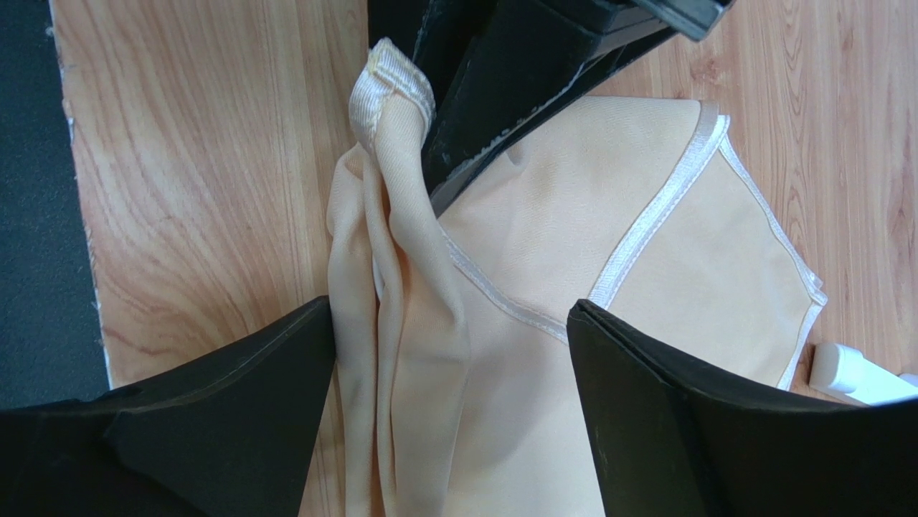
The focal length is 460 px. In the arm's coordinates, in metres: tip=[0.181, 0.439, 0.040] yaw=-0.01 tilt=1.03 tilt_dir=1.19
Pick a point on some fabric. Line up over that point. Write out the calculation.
Fabric: pixel (613, 214)
Spot straight below the gripper: (418, 306)
Error right in the picture ≈ 0.102 m
Error up in the picture ≈ 0.040 m
Picture right, in the arm's axes = (cos(yaw), sin(yaw)) = (cos(-0.01), sin(-0.01)) = (1.000, -0.010)
Picture up, in the arm's axes = (-sin(yaw), cos(yaw)) = (0.010, 1.000)
Move = error right × picture right + error up × picture up = 0.102 × (1.000, -0.010) + 0.040 × (0.010, 1.000) = (0.102, 0.039) m
Target = tip + move = (0.181, 0.439) + (0.102, 0.039) = (0.283, 0.478) m
Distance to move = √(0.102² + 0.039²) = 0.109 m
Lined up to begin with (within 0.02 m)? 0.109 ≥ 0.02, so no
